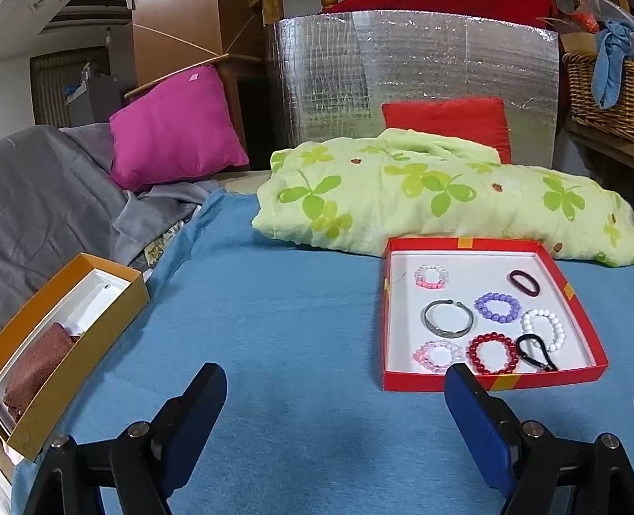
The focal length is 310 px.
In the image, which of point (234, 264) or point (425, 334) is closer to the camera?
point (425, 334)

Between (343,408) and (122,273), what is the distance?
0.438m

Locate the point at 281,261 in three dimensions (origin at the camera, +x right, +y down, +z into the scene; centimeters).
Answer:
(-6.0, 0.7, 52.0)

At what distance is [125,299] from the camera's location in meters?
0.416

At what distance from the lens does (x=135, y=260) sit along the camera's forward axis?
1.847 feet

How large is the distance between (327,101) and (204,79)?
0.434 metres

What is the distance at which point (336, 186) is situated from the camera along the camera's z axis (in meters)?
0.495

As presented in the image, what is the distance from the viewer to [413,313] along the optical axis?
363 mm

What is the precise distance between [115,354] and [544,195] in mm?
723

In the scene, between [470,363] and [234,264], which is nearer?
[470,363]

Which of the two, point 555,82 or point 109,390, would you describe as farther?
point 555,82

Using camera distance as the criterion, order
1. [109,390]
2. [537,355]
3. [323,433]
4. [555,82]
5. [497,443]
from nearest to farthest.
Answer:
[497,443], [323,433], [537,355], [109,390], [555,82]

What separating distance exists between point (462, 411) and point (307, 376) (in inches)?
9.41

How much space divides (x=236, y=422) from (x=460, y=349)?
9.90 inches

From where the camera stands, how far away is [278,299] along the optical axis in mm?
431

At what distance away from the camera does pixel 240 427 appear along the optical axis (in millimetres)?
259

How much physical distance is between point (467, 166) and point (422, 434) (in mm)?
450

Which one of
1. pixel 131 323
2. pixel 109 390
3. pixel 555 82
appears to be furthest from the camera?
pixel 555 82

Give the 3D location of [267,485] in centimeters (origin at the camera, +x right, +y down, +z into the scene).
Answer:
(-4.6, 19.3, 20.6)

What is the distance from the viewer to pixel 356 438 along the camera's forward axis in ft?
0.779

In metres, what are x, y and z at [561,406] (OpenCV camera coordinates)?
(0.248, 0.146, 0.208)

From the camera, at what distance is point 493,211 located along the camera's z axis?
417 mm

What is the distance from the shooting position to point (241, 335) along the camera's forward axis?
1.230 ft
